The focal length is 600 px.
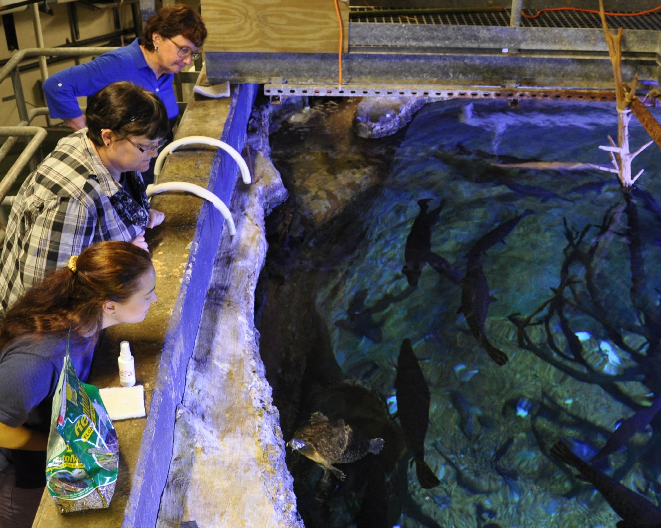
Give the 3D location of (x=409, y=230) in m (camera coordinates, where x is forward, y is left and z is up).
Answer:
(5.27, -0.69, 0.29)

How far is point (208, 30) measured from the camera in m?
5.11

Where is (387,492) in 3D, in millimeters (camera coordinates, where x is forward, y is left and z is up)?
(3453, -328, -1323)

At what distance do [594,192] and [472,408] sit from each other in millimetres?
3009

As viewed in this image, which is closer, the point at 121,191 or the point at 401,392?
the point at 121,191

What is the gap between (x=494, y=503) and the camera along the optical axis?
343cm

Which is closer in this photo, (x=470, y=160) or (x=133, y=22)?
(x=470, y=160)

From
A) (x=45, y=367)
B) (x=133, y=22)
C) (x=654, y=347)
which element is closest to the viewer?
(x=45, y=367)

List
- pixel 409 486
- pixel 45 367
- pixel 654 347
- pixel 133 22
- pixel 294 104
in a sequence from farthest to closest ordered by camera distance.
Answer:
pixel 133 22 > pixel 294 104 > pixel 654 347 > pixel 409 486 > pixel 45 367

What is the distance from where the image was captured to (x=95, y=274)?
2064 mm

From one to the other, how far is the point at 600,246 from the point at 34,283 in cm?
448

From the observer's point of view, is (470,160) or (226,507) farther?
(470,160)

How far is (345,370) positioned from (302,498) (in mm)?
979

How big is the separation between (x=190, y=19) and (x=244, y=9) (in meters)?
1.73

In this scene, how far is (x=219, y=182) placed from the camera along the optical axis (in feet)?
14.0

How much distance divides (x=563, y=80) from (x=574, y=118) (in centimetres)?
157

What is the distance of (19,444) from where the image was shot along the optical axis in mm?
2109

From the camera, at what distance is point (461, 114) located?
705 centimetres

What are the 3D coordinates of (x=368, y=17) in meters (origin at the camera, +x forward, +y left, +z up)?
(5.79, -0.37, 2.39)

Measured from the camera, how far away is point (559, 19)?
228 inches

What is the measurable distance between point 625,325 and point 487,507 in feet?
6.23

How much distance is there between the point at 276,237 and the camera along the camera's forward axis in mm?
5164

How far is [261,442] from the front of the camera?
3.08 metres
